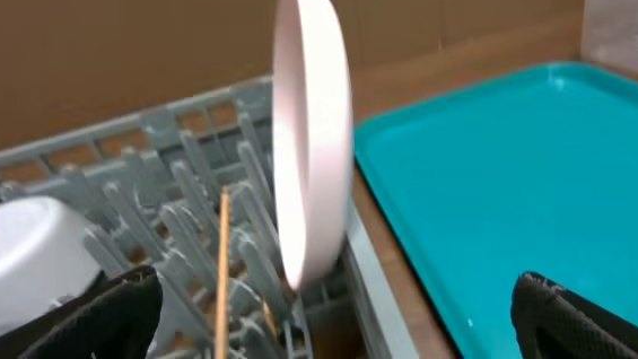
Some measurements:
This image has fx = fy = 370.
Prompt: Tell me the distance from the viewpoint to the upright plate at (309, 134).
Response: The upright plate at (309, 134) lies at roughly 14.5 cm from the camera.

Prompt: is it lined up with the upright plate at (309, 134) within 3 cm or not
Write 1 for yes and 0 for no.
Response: 1

